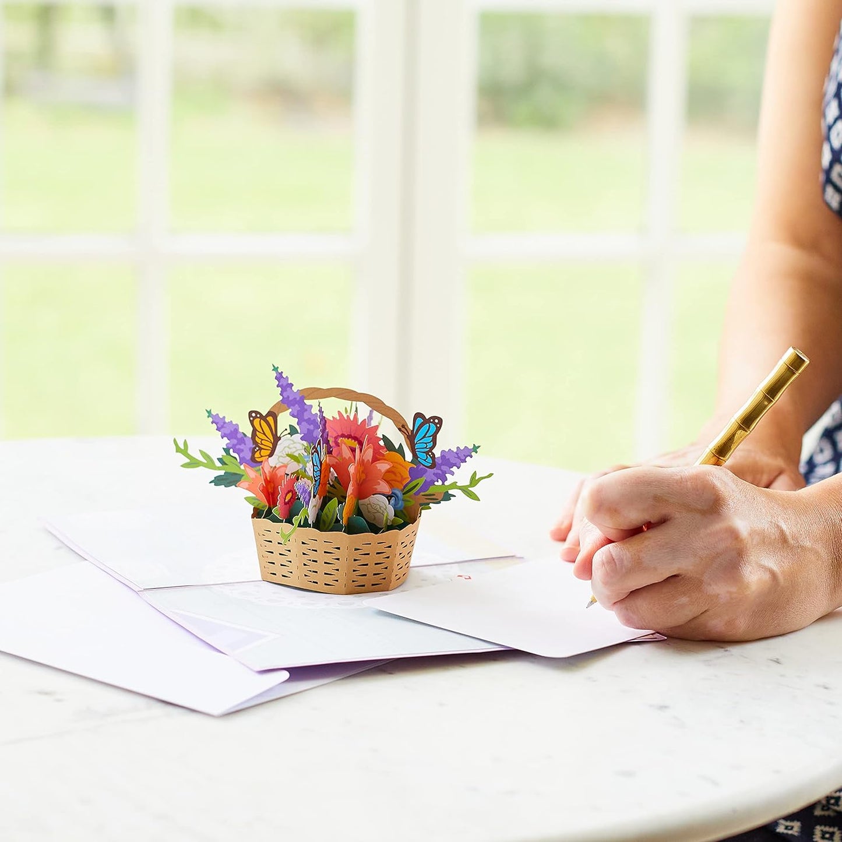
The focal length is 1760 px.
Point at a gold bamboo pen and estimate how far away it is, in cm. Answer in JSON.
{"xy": [752, 414], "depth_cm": 80.9}
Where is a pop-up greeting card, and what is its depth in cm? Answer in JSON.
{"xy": [336, 486], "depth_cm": 83.2}
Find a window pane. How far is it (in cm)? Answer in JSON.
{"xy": [263, 119], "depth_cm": 231.6}
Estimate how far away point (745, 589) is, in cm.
77.9
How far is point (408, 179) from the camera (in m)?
1.84
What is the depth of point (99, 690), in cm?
71.4
